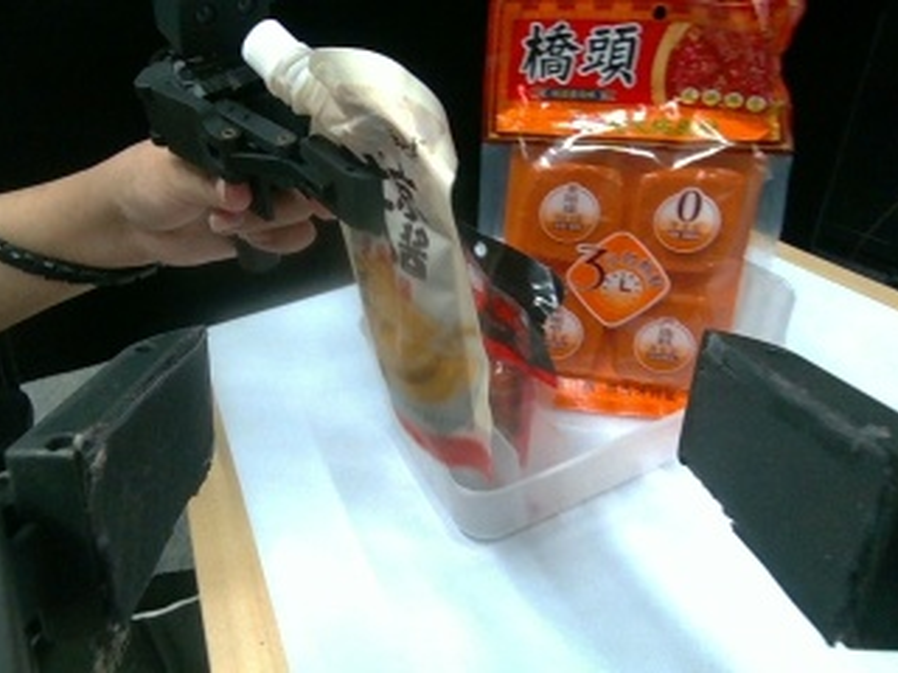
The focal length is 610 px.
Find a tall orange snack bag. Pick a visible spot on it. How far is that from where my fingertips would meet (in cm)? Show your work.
Where the fingertips would meet: at (434, 371), depth: about 11.2 cm
Tall orange snack bag: at (638, 96), depth: about 35.8 cm
Forward = object depth - fingertip depth = 35.8 - 11.2 = 24.6 cm
Right of the fingertips: about 14.0 cm
Down from the fingertips: about -14.7 cm
Total distance = sqrt(forward^2 + right^2 + down^2) = sqrt(24.6^2 + 14.0^2 + (-14.7)^2) = 31.9 cm
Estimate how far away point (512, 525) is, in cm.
33.9
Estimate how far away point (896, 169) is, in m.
1.290
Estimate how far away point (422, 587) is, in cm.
32.8
